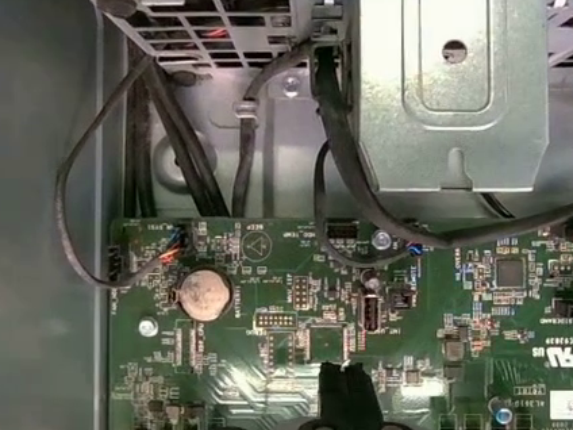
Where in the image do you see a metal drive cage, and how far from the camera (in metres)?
(449, 18), 0.133 metres

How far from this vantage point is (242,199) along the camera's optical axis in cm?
23.2

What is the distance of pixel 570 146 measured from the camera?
22.8cm

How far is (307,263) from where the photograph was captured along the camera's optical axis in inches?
8.66

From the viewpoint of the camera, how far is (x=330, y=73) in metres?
0.153

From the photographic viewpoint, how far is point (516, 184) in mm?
136

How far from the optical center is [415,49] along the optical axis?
0.441 ft

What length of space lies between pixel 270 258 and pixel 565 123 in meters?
0.141

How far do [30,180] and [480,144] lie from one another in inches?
5.19

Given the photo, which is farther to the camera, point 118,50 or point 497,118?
point 118,50

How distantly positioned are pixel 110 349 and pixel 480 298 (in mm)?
153

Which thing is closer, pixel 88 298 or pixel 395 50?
pixel 395 50

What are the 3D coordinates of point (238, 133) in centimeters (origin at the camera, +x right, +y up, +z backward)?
(-2.1, 3.6, -23.7)

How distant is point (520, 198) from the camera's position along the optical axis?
0.228m

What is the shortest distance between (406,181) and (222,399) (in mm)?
133

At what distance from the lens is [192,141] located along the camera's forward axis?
22.8cm

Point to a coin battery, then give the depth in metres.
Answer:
(202,290), 0.215 metres

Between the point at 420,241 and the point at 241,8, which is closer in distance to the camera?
the point at 241,8

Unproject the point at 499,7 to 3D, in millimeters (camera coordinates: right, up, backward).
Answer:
(55, 53, -133)
